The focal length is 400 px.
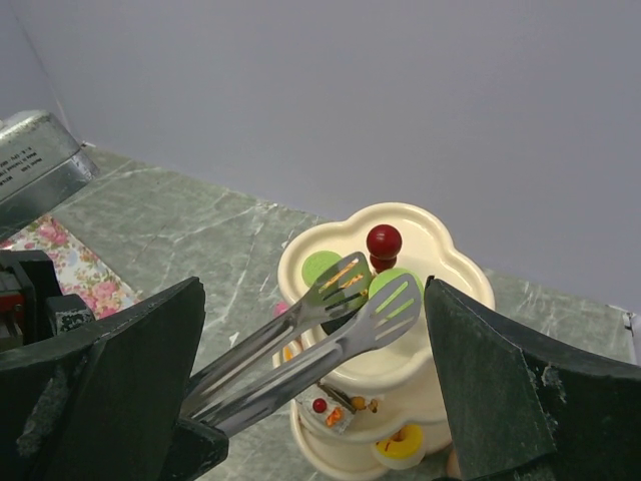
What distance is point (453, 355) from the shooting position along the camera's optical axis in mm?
114

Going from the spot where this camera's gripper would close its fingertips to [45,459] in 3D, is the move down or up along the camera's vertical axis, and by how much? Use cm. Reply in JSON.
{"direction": "down", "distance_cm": 2.1}

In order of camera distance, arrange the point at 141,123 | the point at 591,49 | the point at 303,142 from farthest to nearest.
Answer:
the point at 141,123
the point at 303,142
the point at 591,49

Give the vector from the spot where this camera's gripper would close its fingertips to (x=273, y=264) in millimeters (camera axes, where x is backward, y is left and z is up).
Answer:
(-536, 88, -26)

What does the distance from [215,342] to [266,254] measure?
0.586 ft

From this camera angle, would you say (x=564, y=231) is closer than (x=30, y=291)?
No

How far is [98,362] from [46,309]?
7.0 centimetres

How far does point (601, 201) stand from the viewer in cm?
56.2

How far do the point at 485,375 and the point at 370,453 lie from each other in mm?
466

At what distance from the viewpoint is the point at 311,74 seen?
57.6 centimetres

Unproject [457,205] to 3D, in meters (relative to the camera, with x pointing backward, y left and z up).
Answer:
(-0.651, -0.215, 0.054)

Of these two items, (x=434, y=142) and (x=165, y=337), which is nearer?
(x=165, y=337)

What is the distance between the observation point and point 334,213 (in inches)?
29.85

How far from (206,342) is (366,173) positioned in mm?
370

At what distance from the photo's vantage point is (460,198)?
0.639 meters

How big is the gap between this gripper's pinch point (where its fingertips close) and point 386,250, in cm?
17.6

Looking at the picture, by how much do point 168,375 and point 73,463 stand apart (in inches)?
1.59

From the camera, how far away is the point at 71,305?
0.131m

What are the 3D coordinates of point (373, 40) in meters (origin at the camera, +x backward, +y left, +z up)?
(-0.514, -0.060, 0.260)

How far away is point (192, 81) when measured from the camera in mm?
654

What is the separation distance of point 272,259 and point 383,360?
0.393 m

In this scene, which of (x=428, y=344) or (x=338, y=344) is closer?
(x=338, y=344)

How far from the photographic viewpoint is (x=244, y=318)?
2.020 feet

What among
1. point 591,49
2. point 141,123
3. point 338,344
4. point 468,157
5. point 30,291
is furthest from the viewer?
point 141,123

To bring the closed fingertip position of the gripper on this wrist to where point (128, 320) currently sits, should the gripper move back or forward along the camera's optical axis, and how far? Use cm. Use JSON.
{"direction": "back", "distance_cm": 5.0}

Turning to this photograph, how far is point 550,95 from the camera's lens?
489 mm

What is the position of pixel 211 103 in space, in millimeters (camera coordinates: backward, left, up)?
(-672, 199, 231)
